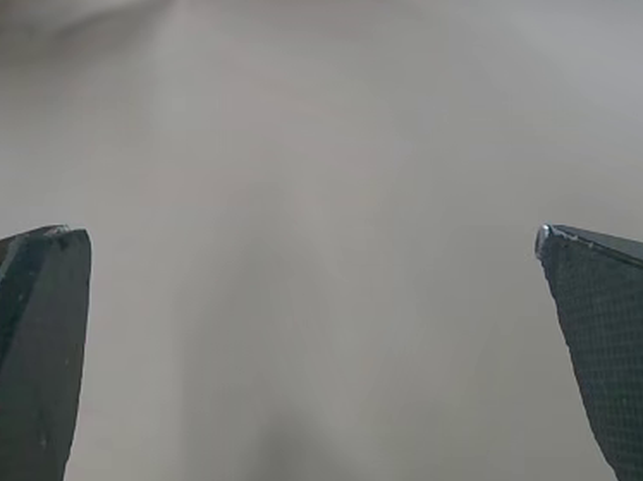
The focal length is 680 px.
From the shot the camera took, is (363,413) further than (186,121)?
No

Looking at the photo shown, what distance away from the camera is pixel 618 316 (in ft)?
0.281

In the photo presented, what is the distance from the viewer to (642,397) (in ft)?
0.270

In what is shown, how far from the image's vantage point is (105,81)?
0.746 ft

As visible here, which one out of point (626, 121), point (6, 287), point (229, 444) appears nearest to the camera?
point (6, 287)

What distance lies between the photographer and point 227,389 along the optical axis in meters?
0.134

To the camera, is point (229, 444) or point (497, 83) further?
point (497, 83)

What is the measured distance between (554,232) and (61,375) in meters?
0.071

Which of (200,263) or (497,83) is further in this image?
(497,83)

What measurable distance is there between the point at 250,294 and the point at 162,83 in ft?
0.351

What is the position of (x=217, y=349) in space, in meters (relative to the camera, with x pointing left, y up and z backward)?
(0.022, -0.023, -0.141)

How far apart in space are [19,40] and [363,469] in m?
0.222

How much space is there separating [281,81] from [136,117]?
0.050 meters

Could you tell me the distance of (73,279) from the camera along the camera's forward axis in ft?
0.293

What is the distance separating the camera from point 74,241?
90 mm

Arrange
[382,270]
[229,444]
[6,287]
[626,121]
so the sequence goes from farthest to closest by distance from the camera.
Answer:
[626,121]
[382,270]
[229,444]
[6,287]

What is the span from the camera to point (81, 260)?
0.095 m

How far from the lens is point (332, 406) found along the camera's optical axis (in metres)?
0.131

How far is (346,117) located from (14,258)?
0.144 meters

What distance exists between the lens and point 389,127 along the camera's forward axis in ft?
0.659

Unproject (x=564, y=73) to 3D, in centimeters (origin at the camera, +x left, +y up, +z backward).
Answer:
(-7.8, 5.5, -22.1)

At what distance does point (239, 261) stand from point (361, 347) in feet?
0.123

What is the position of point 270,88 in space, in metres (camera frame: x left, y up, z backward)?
(0.017, 0.051, -0.221)
